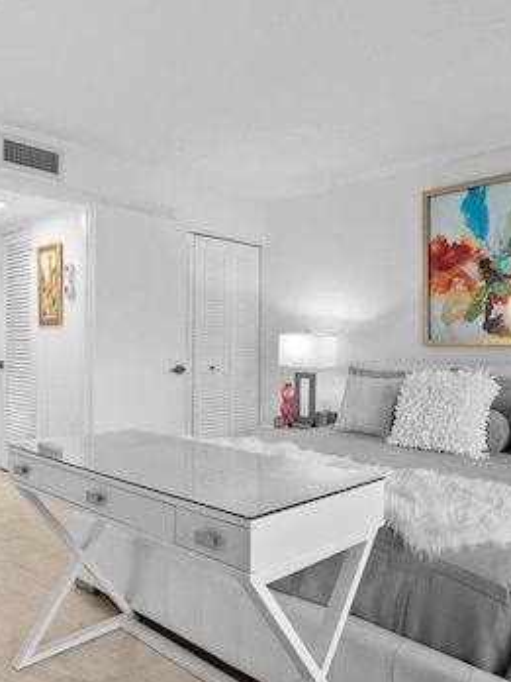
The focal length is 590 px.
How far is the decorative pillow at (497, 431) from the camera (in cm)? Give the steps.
Edge pixels: (492, 408), (492, 454)
Physical size ≈ 23.0 cm
Size in pixels = 454 - 408 = 46 px
Distance from the camera = focal length · physical size / size in pixels = 590 · 23.0 / 46 = 295.0 cm
